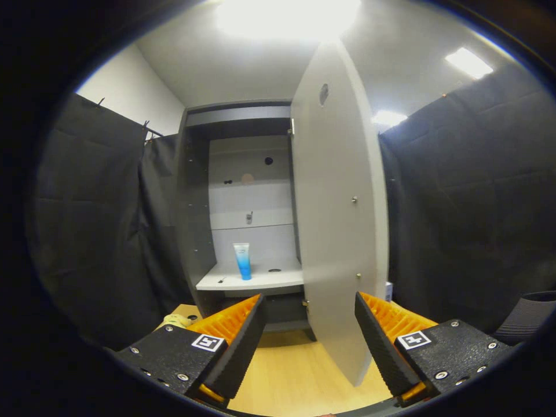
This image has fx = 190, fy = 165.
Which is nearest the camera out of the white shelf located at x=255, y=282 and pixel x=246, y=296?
the white shelf located at x=255, y=282
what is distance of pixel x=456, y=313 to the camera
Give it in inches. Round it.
21 inches
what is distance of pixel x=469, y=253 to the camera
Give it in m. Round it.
0.56 meters
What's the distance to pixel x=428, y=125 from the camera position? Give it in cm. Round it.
83 centimeters
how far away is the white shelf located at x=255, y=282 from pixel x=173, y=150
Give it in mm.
1303 millimeters
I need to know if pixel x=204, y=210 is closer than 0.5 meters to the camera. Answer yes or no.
no
